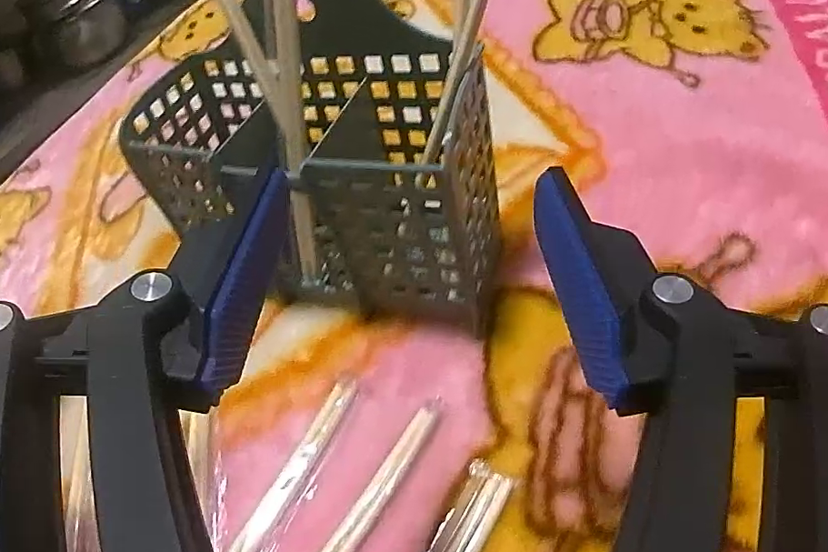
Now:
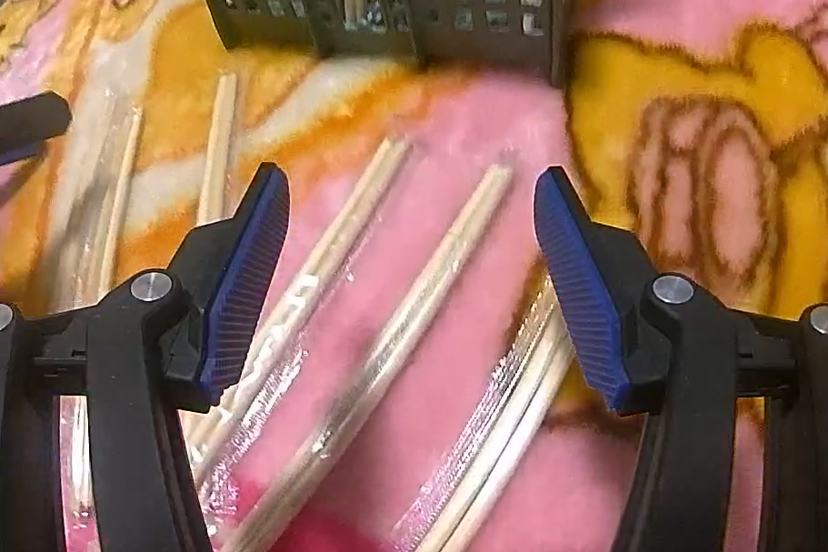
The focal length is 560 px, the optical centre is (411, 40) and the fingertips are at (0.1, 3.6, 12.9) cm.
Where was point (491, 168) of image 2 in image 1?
[420, 411]
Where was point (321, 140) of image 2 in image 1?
[285, 380]
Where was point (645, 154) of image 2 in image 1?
[548, 397]
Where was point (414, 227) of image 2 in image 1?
[359, 457]
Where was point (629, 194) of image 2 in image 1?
[531, 432]
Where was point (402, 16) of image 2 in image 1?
[347, 282]
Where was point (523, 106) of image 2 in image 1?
[449, 356]
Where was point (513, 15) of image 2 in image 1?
[439, 289]
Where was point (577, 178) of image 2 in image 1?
[489, 419]
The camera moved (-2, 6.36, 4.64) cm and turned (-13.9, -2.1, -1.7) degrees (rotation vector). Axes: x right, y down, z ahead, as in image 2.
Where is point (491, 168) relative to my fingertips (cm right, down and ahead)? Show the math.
Same point in image 1: (420, 411)
Lens distortion: too large to triangulate
Depth ≈ 19.3 cm
Right of the camera = (x − centre x) × depth ÷ focal length = (491 − 411) × 19.3 ÷ 560 = 2.8 cm
Down from the camera = (y − centre y) × depth ÷ focal length = (168 − 40) × 19.3 ÷ 560 = 4.4 cm
From the fingertips = (right, down, depth) − fingertips = (2.8, 4.4, 19.3) − (0.1, 3.6, 12.9) = (2.7, 0.8, 6.4) cm
If I closed now, would that point be between the fingertips? no
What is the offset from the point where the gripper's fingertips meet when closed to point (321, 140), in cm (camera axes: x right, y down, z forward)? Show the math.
Same point in image 1: (285, 380)
Lens distortion: too large to triangulate
Depth ≈ 22.3 cm
Right of the camera ≈ -3.7 cm
Down from the camera ≈ 4.1 cm
From the fingertips = (right, down, depth) − fingertips = (-3.7, 4.1, 22.3) − (0.1, 3.6, 12.9) = (-3.8, 0.5, 9.4) cm
If I closed now, would that point be between the fingertips? no
